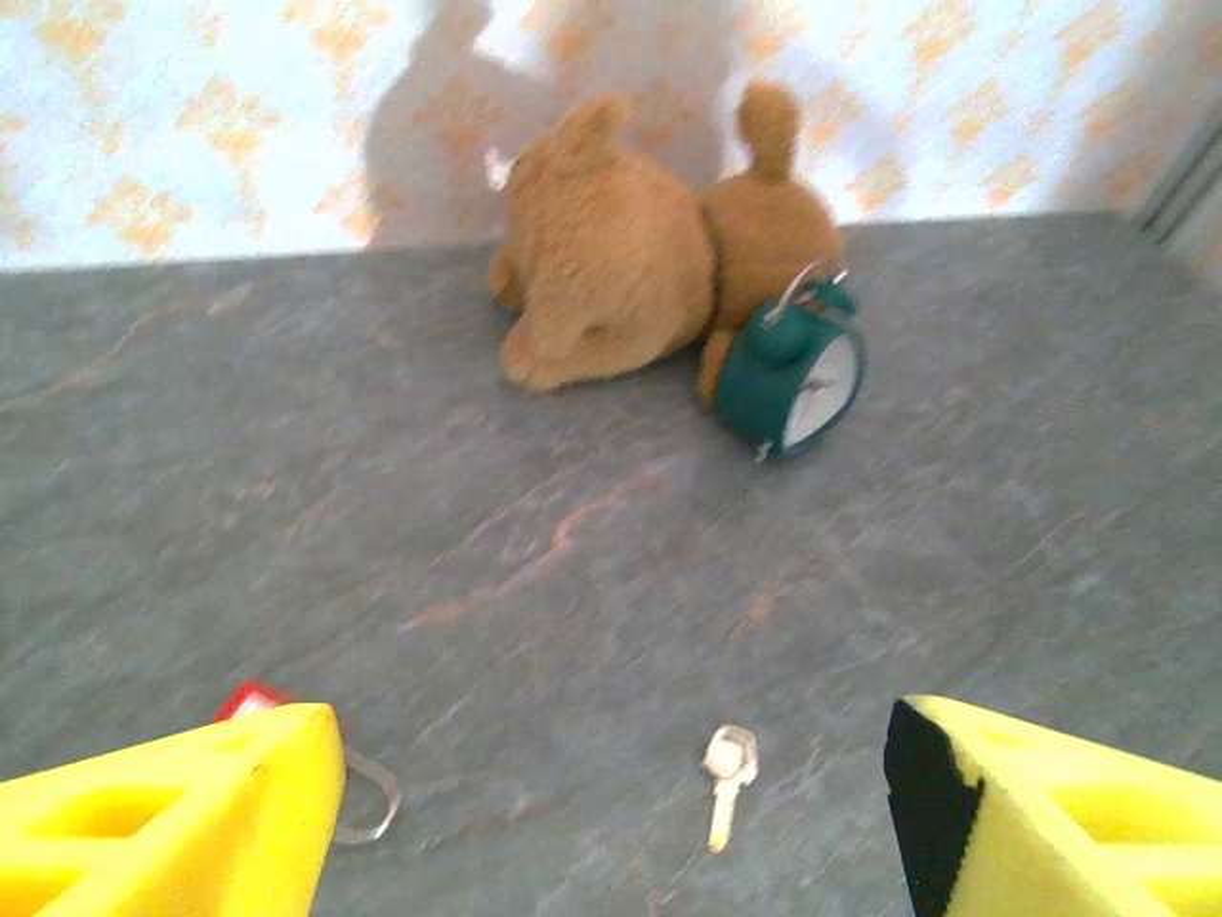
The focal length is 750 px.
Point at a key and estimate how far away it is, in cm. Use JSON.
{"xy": [732, 759], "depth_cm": 34.4}
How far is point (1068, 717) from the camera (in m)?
0.380
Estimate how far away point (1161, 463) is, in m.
0.514
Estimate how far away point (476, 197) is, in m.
0.553
